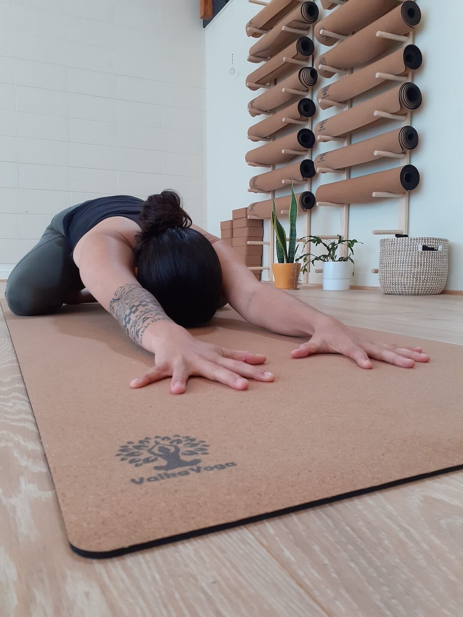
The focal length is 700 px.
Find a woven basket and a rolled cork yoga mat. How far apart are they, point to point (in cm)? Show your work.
Woven basket: at (413, 266), depth: about 279.0 cm
Rolled cork yoga mat: at (368, 110), depth: about 303.0 cm
Gap across the image: about 70.2 cm
Depth gap = 303.0 - 279.0 = 24.0 cm
Total distance = sqrt(gap across the image^2 + depth gap^2) = sqrt(70.2^2 + 24.0^2) = 74.2 cm
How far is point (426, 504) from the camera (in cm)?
82.3
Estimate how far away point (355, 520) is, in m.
0.80
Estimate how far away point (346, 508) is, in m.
0.82
